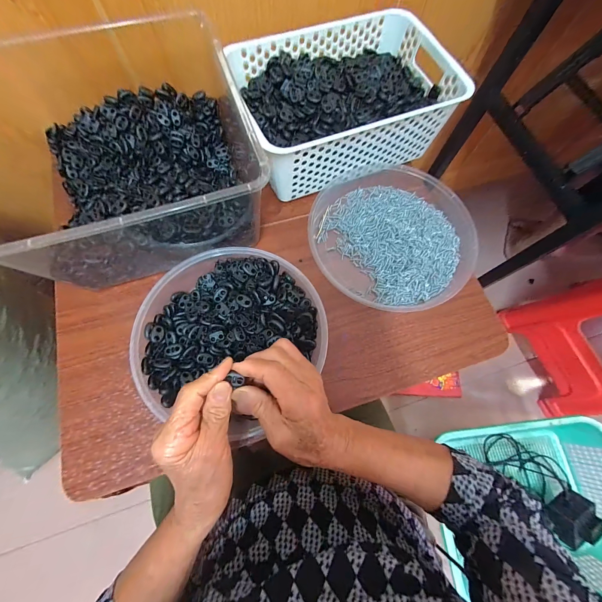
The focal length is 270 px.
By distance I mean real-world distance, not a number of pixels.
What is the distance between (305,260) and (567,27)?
797 mm

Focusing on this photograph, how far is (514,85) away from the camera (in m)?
0.677

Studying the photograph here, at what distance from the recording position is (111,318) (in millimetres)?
362

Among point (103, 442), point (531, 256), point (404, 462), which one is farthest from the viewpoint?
point (531, 256)

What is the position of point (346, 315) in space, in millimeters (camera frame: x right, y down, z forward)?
(64, 20, 377)

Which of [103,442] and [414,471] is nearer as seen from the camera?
[414,471]

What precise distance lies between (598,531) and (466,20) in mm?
1034

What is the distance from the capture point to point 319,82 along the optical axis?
0.399 m

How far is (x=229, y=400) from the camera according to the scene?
0.796 ft

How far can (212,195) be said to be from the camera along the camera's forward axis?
25.9 centimetres

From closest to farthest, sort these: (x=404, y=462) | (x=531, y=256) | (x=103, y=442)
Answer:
(x=404, y=462) → (x=103, y=442) → (x=531, y=256)

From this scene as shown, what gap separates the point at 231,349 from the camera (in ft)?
1.086

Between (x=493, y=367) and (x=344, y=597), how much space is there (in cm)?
105.2

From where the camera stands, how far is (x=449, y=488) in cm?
26.0

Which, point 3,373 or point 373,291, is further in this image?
point 3,373

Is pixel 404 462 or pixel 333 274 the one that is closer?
pixel 404 462

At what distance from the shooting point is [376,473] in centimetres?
25.3

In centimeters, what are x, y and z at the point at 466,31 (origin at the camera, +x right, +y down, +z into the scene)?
(32.4, -52.7, 53.0)

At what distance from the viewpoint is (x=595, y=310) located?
2.240 ft

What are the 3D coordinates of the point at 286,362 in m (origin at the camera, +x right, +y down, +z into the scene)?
(-0.013, 0.055, 0.243)

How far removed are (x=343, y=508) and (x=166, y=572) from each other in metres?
0.181

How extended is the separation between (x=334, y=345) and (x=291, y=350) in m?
0.115

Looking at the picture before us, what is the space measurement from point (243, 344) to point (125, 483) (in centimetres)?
20.0
